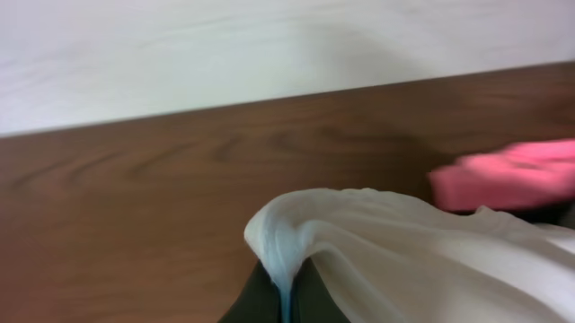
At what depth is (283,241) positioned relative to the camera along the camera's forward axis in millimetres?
88

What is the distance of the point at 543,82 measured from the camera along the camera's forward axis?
0.438 meters

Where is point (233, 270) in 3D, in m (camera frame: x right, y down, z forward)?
(-0.065, 0.138, 0.365)

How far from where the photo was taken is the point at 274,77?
431 millimetres

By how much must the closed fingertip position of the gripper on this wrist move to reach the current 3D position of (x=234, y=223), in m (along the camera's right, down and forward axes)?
(-0.067, 0.051, 0.297)

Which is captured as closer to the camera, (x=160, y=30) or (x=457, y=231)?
(x=457, y=231)

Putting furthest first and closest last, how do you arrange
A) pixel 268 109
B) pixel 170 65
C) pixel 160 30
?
pixel 268 109 > pixel 170 65 > pixel 160 30

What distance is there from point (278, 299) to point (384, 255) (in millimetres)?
255

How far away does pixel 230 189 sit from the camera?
1.363 feet

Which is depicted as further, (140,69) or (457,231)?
(140,69)

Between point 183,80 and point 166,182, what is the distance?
15.2 centimetres

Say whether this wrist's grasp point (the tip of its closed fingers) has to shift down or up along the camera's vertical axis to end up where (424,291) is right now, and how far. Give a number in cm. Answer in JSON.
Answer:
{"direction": "down", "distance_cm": 8.7}

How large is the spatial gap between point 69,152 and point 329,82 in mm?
439

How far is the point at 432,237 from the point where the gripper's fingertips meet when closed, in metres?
0.261

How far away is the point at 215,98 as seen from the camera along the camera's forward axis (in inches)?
17.99

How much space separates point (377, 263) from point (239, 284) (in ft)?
0.563

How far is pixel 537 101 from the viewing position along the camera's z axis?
1.391 ft

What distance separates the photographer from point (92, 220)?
41.7cm

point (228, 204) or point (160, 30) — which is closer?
point (160, 30)

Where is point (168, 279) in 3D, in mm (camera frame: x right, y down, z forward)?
(-148, 152, 368)

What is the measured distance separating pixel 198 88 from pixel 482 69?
44.1cm

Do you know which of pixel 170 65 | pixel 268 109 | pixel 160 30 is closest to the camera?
pixel 160 30

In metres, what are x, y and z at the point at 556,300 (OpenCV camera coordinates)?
(0.240, 0.124, 0.256)

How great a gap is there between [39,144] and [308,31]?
0.486 metres

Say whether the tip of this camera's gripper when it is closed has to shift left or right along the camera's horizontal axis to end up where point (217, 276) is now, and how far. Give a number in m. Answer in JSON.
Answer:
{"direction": "left", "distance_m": 0.084}

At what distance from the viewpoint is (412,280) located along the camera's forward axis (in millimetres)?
275

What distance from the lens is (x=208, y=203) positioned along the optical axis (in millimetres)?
409
